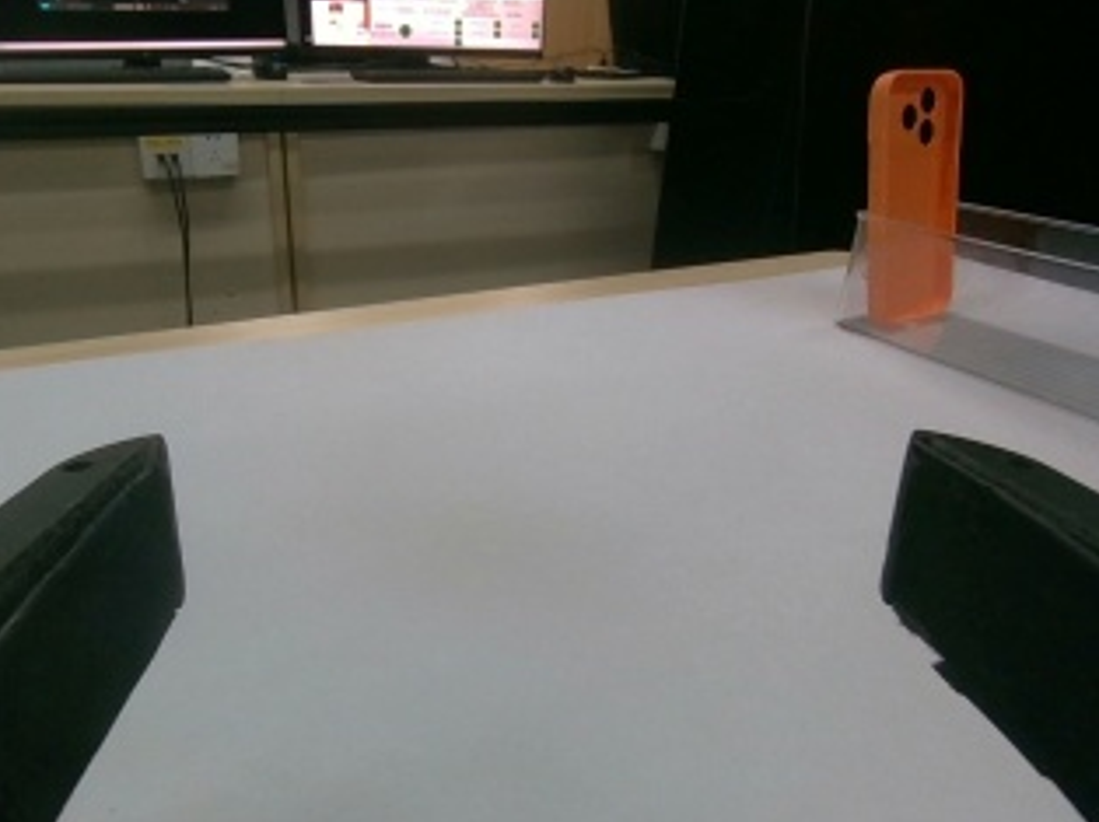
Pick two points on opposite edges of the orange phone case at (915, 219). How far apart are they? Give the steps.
Physical span: about 15.3 cm
Opposite edges: (915, 71), (915, 320)
Span in the image = 320 - 71 = 249 px
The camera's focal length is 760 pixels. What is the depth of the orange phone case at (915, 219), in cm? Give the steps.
Distance = focal length * physical span / span in the image = 760 * 15.3 / 249 = 46.7 cm
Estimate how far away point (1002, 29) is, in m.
1.090
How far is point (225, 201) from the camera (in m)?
1.433
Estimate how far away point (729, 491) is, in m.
0.311
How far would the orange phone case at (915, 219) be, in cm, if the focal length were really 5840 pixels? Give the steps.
Distance = focal length * physical span / span in the image = 5840 * 15.3 / 249 = 358.8 cm
